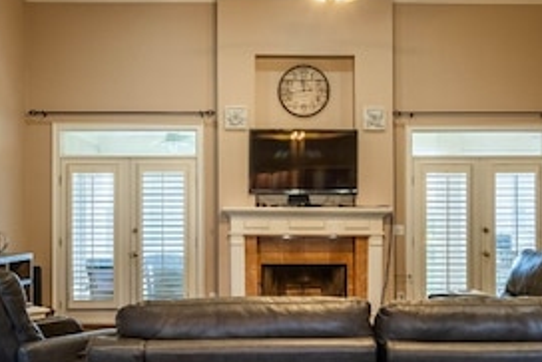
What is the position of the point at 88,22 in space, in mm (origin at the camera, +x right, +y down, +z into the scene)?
(-2066, -1773, 6536)

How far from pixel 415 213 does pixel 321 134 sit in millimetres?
1405

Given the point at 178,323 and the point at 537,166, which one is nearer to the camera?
the point at 178,323

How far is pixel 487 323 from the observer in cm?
180

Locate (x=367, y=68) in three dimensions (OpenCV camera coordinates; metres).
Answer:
(1.07, -1.23, 6.35)

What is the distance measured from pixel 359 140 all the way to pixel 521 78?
2010 mm

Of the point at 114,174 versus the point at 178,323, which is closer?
the point at 178,323

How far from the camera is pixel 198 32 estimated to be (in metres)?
6.52

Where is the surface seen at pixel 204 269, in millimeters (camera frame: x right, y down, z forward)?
(-757, 1018, 6349)

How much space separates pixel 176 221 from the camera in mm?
6408

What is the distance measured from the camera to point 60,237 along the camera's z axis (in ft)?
21.1

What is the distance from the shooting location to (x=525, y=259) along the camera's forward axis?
5.18 m

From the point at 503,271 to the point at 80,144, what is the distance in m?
5.04

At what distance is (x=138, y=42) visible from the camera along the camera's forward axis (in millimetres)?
6512

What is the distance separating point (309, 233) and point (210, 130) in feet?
5.39

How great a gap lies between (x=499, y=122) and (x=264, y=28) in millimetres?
2866

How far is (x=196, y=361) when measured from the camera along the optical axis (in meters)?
1.67

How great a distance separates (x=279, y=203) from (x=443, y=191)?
6.17 feet

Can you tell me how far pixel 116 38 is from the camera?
6.52 meters

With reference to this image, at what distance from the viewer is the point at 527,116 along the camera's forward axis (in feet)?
21.3
